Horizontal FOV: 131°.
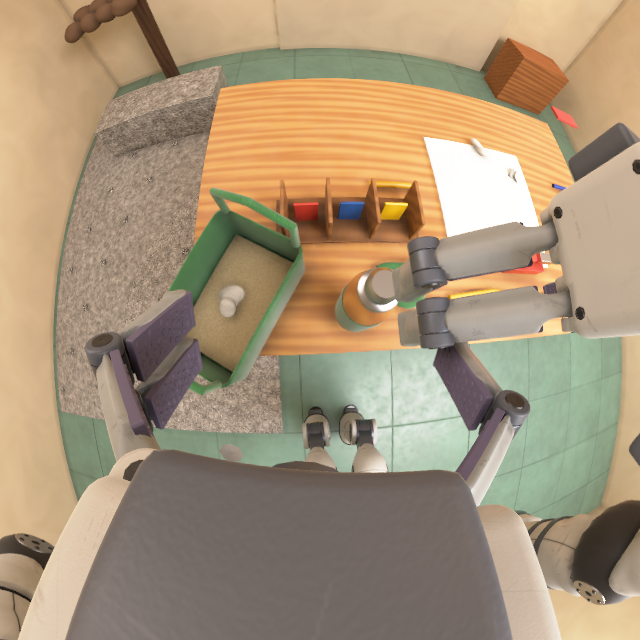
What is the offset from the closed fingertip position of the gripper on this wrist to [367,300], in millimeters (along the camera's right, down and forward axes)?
(61, -35, 214)

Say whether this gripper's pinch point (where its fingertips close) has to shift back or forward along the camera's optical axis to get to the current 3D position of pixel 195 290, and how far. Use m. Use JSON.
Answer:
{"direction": "forward", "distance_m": 0.449}

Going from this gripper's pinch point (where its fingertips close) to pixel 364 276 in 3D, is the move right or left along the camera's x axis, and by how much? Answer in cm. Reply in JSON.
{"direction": "right", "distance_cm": 5.8}

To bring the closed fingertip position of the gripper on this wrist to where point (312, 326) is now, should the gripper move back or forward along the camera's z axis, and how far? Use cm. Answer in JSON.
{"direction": "forward", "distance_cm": 47.9}

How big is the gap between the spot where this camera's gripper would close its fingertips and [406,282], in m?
0.05

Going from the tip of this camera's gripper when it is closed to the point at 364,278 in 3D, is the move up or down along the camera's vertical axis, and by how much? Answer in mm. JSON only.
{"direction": "up", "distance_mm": 63}

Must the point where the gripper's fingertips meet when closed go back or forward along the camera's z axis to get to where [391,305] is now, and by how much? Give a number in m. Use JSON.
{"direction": "forward", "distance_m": 0.215}

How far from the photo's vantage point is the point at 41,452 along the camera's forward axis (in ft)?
3.36

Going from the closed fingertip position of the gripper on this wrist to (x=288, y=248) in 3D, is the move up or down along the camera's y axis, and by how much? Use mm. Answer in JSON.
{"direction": "up", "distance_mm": 153}

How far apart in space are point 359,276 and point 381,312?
0.212 feet

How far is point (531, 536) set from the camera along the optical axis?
0.18 metres

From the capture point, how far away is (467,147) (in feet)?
2.18

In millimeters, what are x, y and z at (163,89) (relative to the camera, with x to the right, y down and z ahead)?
(-999, -1471, 1159)

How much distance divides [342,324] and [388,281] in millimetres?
230

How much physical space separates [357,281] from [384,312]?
0.183 ft

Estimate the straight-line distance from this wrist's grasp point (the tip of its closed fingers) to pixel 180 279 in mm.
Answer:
466

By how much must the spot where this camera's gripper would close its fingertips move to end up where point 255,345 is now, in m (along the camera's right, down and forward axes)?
(-0.120, 0.038, 0.383)

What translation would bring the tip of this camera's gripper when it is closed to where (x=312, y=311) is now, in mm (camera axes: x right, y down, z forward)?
(-15, -29, 483)

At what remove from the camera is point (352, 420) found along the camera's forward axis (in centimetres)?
92.5

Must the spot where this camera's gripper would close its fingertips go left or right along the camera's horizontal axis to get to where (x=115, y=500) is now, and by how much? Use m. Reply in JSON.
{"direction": "left", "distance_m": 0.032}
